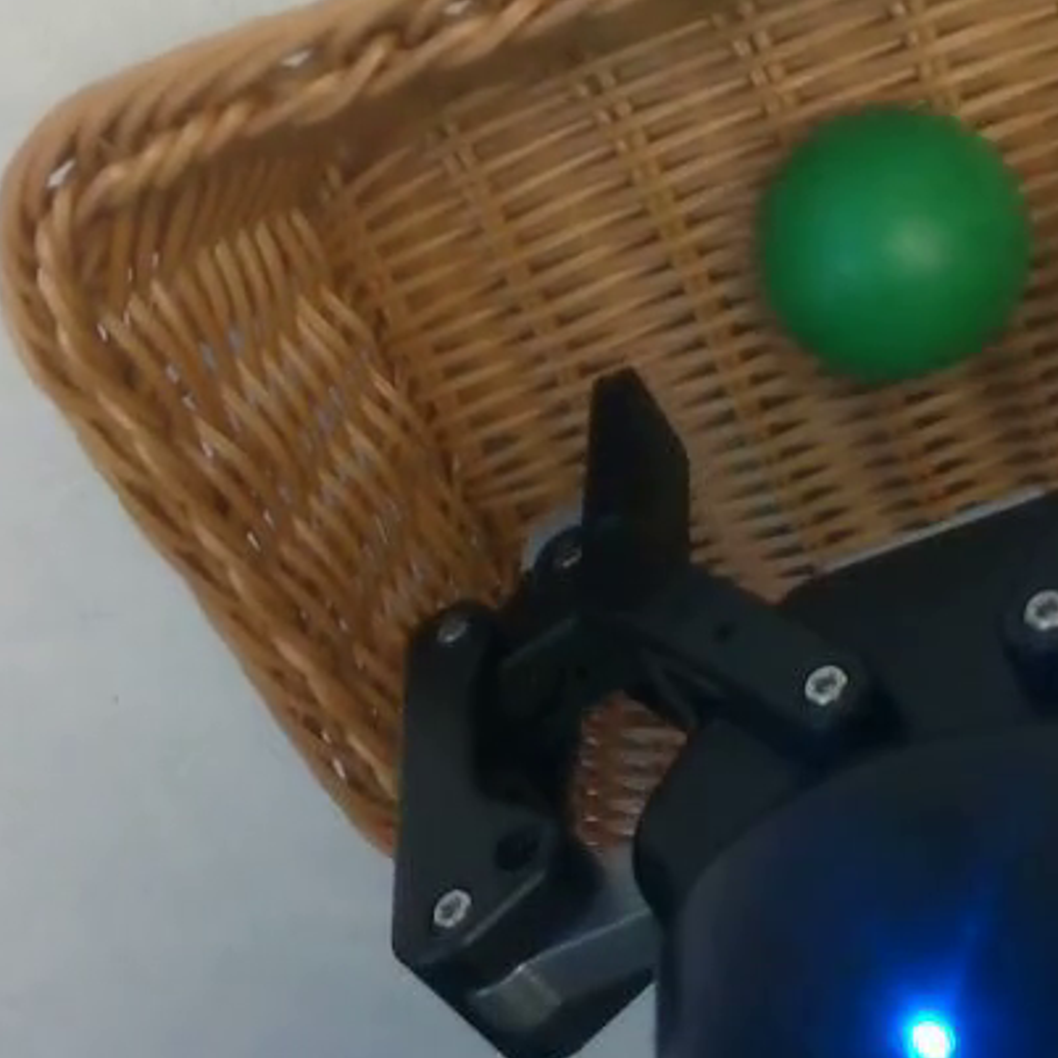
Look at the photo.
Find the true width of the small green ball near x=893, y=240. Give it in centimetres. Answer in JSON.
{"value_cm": 4.3}

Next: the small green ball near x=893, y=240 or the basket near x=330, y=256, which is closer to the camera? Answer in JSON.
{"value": "small green ball"}

